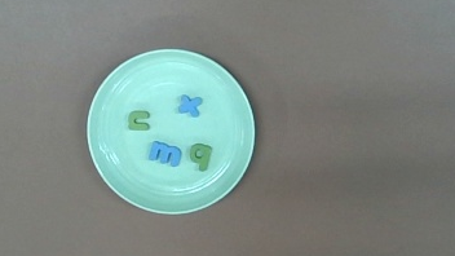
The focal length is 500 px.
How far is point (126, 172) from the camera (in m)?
0.625
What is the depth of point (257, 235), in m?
0.646
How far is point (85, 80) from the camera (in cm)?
61.3
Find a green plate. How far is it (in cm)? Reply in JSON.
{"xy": [230, 129], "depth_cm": 61.6}
